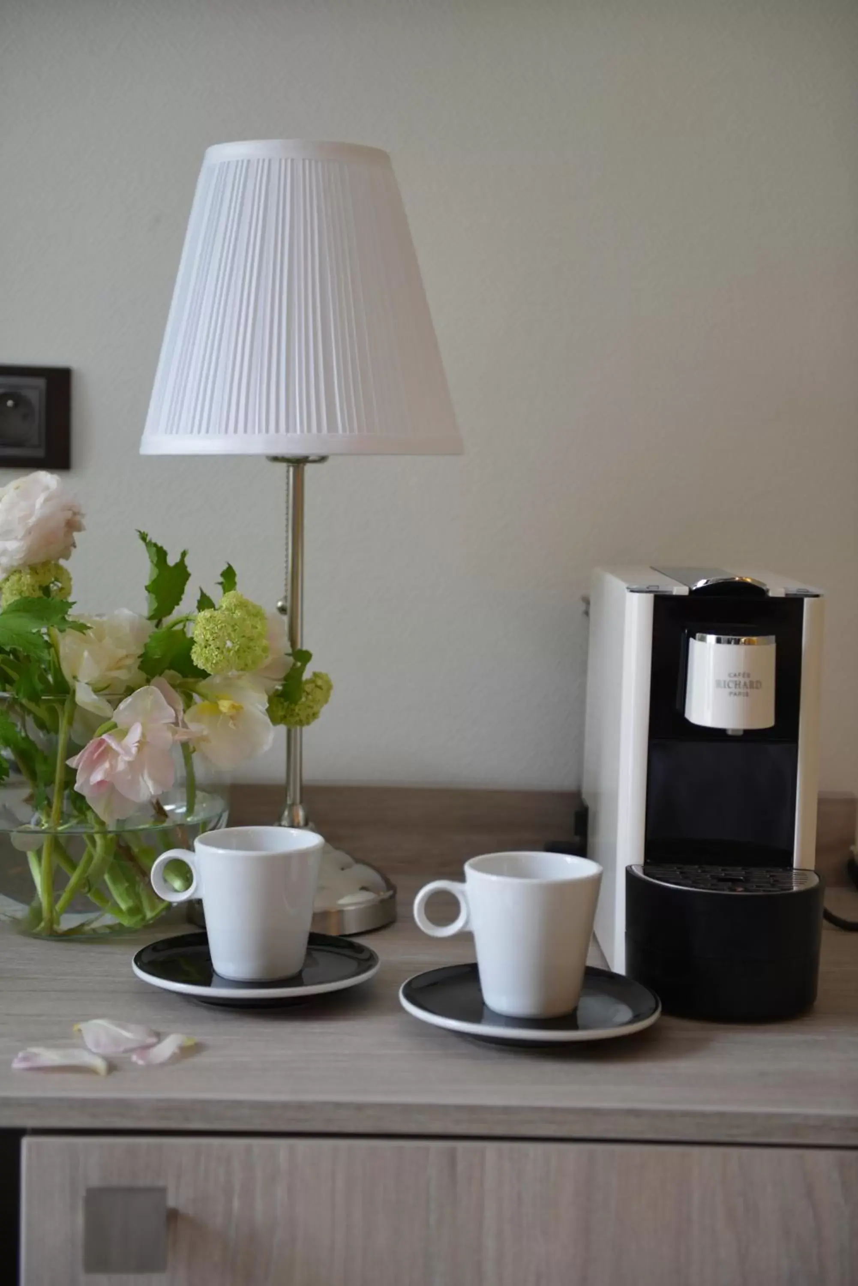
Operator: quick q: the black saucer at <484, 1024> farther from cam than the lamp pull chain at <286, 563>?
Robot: nope
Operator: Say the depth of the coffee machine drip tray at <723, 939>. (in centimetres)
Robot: ~123.9 cm
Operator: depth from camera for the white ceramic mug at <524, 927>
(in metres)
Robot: ~1.197 m
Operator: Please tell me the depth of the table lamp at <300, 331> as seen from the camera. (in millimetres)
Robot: ~1313 mm
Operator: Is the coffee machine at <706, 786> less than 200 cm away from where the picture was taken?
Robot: yep
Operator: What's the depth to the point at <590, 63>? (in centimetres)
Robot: ~157.2 cm
